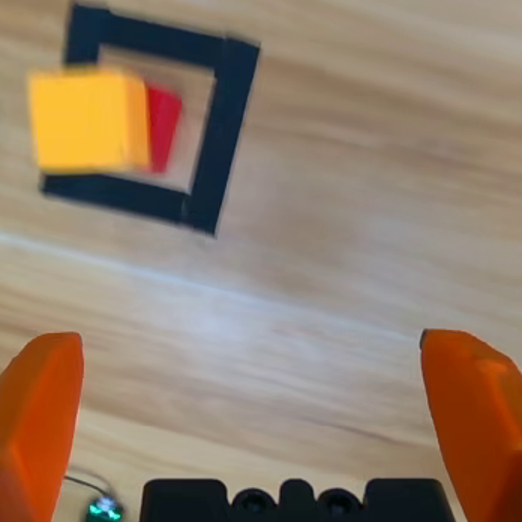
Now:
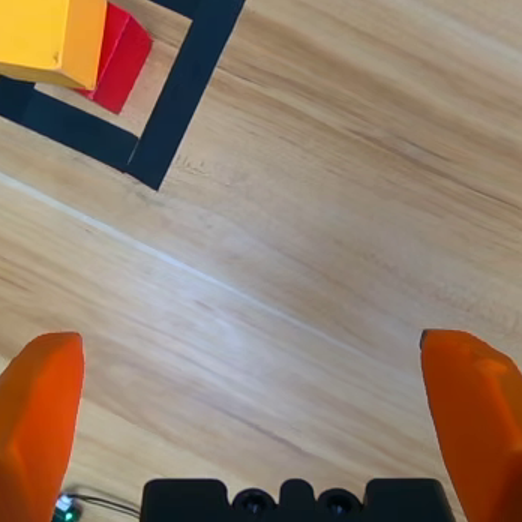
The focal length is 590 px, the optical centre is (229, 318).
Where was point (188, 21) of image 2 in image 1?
[212, 79]
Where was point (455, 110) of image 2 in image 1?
[475, 106]
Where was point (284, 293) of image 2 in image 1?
[349, 305]
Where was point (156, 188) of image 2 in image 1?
[212, 234]
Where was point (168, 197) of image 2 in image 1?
[225, 240]
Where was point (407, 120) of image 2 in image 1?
[432, 125]
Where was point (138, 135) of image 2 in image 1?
[186, 191]
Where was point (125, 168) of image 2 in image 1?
[180, 223]
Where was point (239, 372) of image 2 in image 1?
[321, 384]
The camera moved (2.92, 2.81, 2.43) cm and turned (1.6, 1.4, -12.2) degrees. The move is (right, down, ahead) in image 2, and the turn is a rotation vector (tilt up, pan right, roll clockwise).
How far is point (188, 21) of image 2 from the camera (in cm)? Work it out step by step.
In image 1: (212, 79)
Lens distortion: small
With the camera's turn undone = (212, 79) rotated by (-1.6, -1.4, 12.2) degrees = (247, 98)
Disparity in y = 98 - 21 = 77 px
Pixels from centre = 98 - 318 = -220 px
Depth = (focal length * move down - pixels from centre * move ahead) / disparity = (590 * 2.81 - (-220) * 2.43) / 77 = (1657.9 - (-534.6)) / 77 = 2192.5 / 77 = 28.5 cm
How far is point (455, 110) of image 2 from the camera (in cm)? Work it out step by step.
In image 1: (475, 106)
Lens distortion: small
With the camera's turn undone = (475, 106) rotated by (-1.6, -1.4, 12.2) degrees = (493, 180)
Disparity in y = 180 - 110 = 70 px
Pixels from centre = 180 - 318 = -138 px
Depth = (focal length * move down - pixels from centre * move ahead) / disparity = (590 * 2.81 - (-138) * 2.43) / 70 = (1657.9 - (-335.34)) / 70 = 1993.24 / 70 = 28.5 cm
